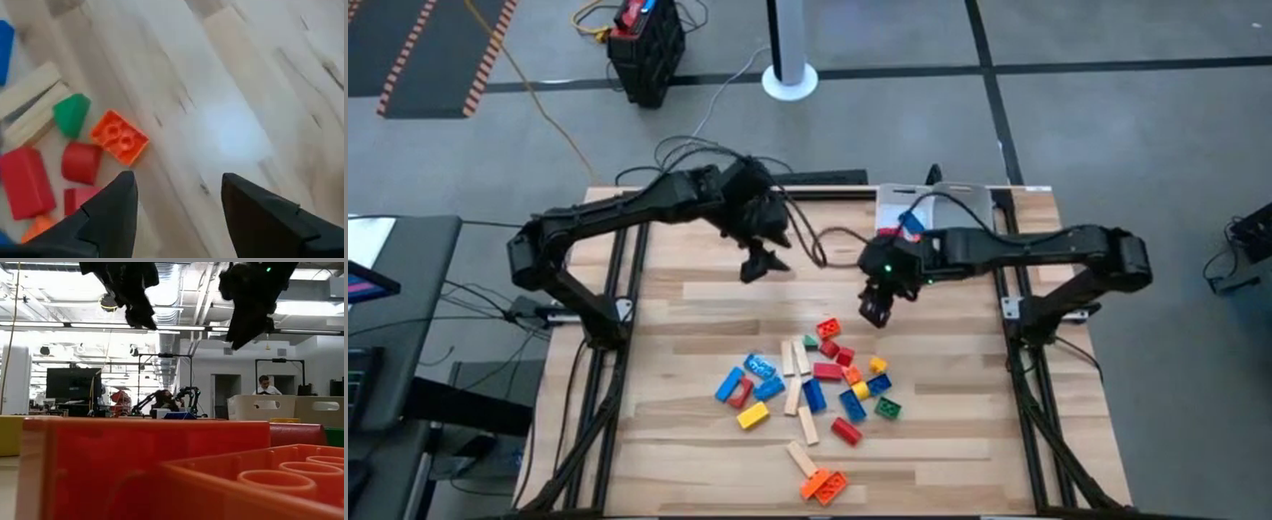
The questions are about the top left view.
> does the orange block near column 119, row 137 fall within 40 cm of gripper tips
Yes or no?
Yes
